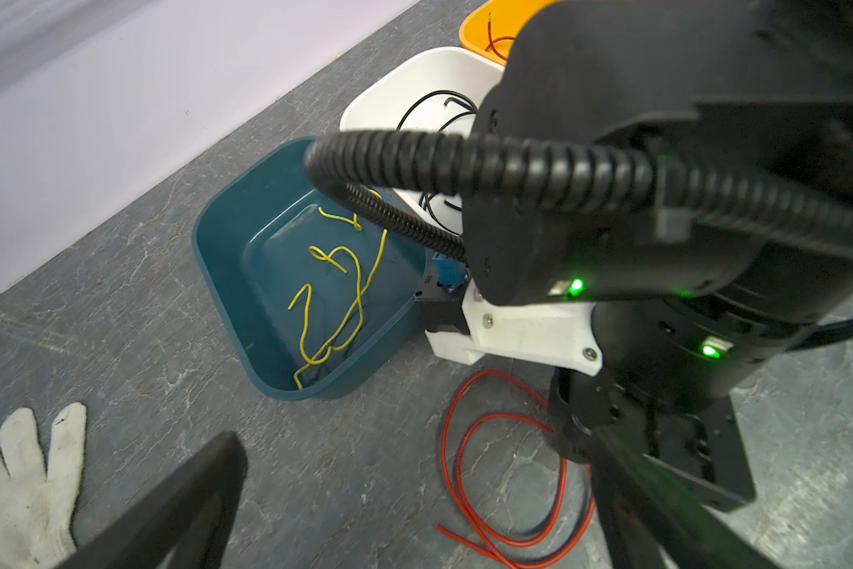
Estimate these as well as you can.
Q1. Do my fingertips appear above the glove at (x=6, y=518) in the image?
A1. Yes.

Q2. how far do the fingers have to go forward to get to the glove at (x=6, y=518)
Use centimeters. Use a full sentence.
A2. The along-axis distance from the fingertips to the glove at (x=6, y=518) works out to 12.1 cm.

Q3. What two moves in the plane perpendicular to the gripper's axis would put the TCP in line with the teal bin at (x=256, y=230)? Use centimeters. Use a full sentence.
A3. The sideways and vertical offset from the gripper's axis to the teal bin at (x=256, y=230) is 17.1 cm left and 6.8 cm down.

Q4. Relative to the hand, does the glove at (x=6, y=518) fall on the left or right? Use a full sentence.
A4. With respect to the fingers, the glove at (x=6, y=518) is located on the left.

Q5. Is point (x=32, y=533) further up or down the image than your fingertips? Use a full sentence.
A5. In the image, point (x=32, y=533) appears further down.

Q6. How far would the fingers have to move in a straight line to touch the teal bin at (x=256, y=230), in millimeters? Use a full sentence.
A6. Right now, the teal bin at (x=256, y=230) is 360 mm from the gripper tips.

